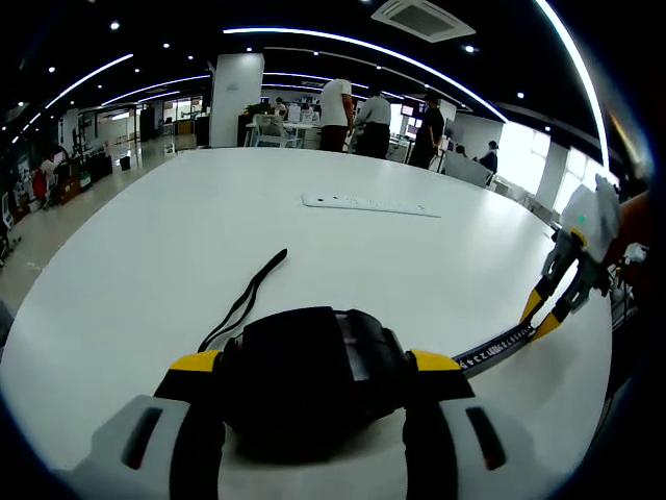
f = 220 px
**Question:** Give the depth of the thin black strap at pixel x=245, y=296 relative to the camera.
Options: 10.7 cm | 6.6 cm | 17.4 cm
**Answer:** 17.4 cm

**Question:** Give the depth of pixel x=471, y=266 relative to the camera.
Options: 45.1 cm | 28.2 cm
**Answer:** 28.2 cm

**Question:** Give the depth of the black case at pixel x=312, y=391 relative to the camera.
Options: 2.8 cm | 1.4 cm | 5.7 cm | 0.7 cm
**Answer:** 5.7 cm

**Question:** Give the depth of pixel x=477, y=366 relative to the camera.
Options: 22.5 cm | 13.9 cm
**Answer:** 13.9 cm

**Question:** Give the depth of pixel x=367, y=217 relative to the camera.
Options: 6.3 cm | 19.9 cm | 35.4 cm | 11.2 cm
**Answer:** 35.4 cm

